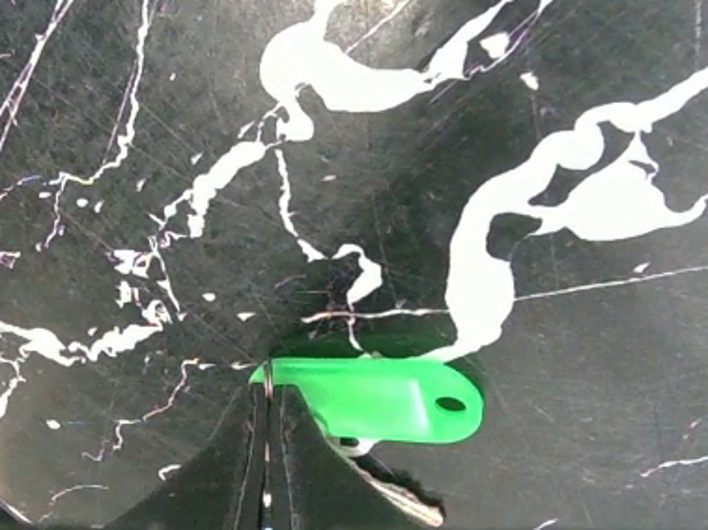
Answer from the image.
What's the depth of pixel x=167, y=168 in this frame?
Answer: 134 millimeters.
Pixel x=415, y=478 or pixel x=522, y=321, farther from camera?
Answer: Pixel x=415, y=478.
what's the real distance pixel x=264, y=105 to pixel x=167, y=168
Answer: 24 millimeters.
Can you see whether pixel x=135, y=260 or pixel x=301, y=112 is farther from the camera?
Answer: Pixel x=135, y=260.
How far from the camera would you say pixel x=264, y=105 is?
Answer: 122 millimeters.
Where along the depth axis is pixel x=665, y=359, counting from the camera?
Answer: 129 millimeters.
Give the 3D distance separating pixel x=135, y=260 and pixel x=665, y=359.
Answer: 101 millimeters.
